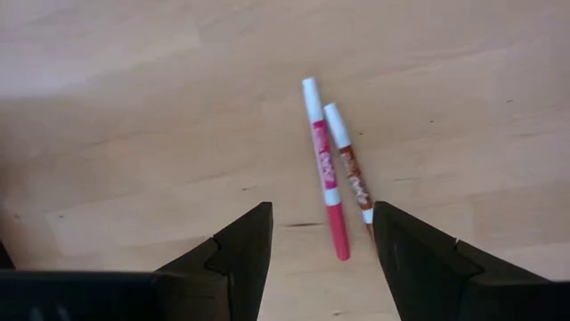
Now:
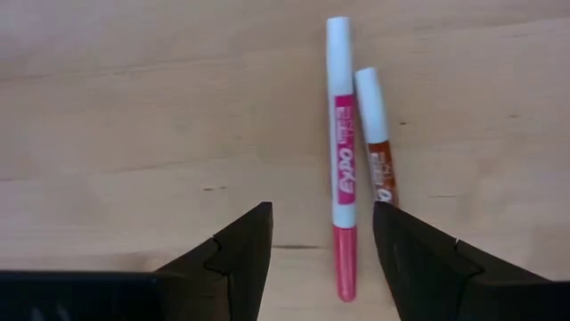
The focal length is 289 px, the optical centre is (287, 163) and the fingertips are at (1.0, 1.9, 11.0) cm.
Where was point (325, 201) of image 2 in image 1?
[317, 188]
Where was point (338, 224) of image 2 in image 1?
[329, 203]
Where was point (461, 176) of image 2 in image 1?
[406, 164]
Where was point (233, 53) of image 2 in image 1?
[251, 105]
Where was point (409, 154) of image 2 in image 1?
[368, 153]
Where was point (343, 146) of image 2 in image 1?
[322, 152]
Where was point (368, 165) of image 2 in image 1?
[342, 162]
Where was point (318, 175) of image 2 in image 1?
[310, 172]
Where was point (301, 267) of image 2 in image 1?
[308, 240]
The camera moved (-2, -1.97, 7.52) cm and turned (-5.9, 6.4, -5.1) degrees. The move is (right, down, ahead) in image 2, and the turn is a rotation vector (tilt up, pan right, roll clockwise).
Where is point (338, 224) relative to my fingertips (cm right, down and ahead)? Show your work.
In image 1: (329, 203)
Lens distortion: small
Corrected for the turn = (329, 203) rotated by (5.9, -6.4, 5.1) degrees = (294, 175)
Shift in y = 175 − 224 = -49 px
Pixels from centre = 175 − 163 = 12 px
Depth = (focal length × move down − pixels from centre × move ahead) / shift = (289 × (-1.97) − 12 × 7.52) / (-49) = (-569.33 − 90.24) / (-49) = -659.57 / (-49) = 13.5 cm
Right of the camera = (x − centre x) × depth / focal length = (338 − 287) × 13.5 / 289 = 2.4 cm
Down from the camera = (y − centre y) × depth / focal length = (224 − 163) × 13.5 / 289 = 2.8 cm
Offset = (right, down, depth) − fingertips = (2.4, 2.8, 13.5) − (1.0, 1.9, 11.0) = (1.4, 0.9, 2.5) cm
Would the fingertips close on that exact spot? no
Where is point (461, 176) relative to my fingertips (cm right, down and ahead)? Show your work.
In image 1: (406, 164)
Lens distortion: small
Corrected for the turn = (406, 164) rotated by (5.9, -6.4, 5.1) degrees = (371, 144)
Shift in x = 371 − 461 = -90 px
Pixels from centre = 371 − 287 = 84 px
Depth = (focal length × move right − pixels from centre × move ahead) / shift = (289 × (-2) − 84 × 7.52) / (-90) = (-578 − 631.68) / (-90) = -1209.68 / (-90) = 13.4 cm
Right of the camera = (x − centre x) × depth / focal length = (461 − 287) × 13.4 / 289 = 8.1 cm
Down from the camera = (y − centre y) × depth / focal length = (176 − 163) × 13.4 / 289 = 0.6 cm
Offset = (right, down, depth) − fingertips = (8.1, 0.6, 13.4) − (1.0, 1.9, 11.0) = (7.1, -1.3, 2.4) cm
Would the fingertips close on that exact spot? no
